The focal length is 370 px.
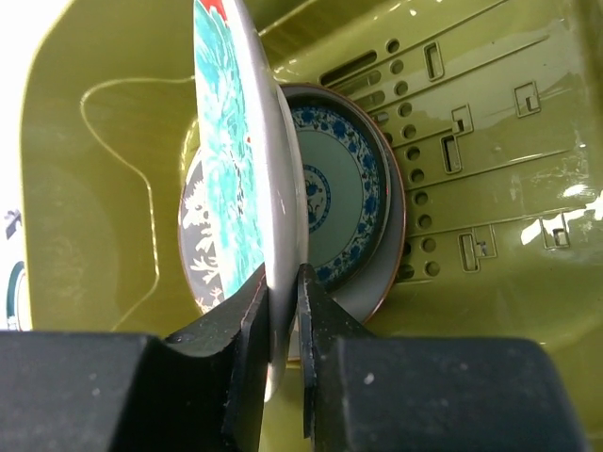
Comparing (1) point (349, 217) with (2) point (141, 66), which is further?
(2) point (141, 66)

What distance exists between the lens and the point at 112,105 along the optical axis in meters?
0.322

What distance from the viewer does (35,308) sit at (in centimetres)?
27.7

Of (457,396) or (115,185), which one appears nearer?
(457,396)

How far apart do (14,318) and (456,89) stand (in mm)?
931

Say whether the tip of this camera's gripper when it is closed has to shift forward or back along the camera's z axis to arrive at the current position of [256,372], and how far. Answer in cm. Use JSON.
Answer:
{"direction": "back", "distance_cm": 5.5}

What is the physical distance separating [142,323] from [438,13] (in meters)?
0.337

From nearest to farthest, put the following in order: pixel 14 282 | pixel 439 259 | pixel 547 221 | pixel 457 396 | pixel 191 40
pixel 457 396 → pixel 547 221 → pixel 439 259 → pixel 191 40 → pixel 14 282

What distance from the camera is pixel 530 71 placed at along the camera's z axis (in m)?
0.205

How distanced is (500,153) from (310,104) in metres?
0.124

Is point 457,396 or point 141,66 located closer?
point 457,396

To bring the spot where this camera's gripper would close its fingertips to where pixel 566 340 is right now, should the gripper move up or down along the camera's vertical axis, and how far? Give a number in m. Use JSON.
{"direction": "down", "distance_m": 0.041}

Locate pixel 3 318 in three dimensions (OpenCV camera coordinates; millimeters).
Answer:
(-673, 196, 822)

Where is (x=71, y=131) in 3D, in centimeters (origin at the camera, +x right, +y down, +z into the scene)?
(-19.7, -8.6, 31.2)

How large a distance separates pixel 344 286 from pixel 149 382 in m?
0.222

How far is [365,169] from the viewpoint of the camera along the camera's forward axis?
0.242m

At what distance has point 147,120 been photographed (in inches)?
13.59

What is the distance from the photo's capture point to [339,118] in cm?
24.7

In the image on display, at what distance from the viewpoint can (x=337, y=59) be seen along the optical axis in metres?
0.283

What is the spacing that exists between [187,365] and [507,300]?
0.215 m

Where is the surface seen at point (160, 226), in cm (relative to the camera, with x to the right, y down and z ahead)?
(-13.9, -0.5, 36.2)

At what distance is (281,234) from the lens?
0.123 m

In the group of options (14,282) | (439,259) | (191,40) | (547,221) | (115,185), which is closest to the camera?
(547,221)

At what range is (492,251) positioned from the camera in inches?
8.57

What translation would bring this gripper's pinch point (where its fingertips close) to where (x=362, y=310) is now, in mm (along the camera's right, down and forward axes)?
(47, 36, 97)

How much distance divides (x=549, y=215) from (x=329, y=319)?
17.3 cm

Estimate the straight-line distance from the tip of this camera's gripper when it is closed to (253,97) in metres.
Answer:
0.068
